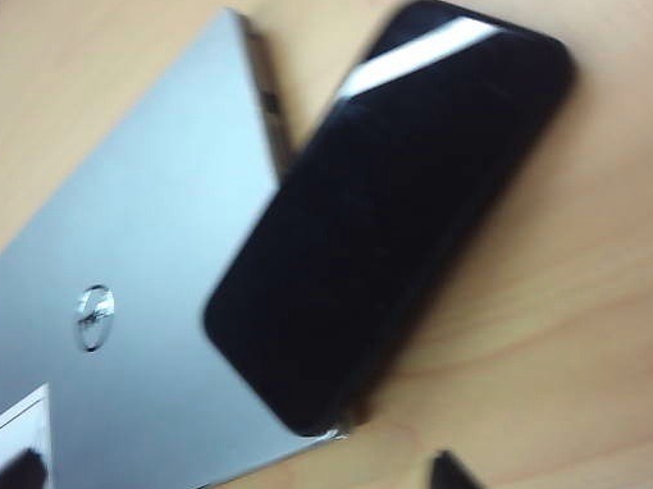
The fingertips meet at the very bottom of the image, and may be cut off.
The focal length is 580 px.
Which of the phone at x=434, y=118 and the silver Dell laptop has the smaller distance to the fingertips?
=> the phone
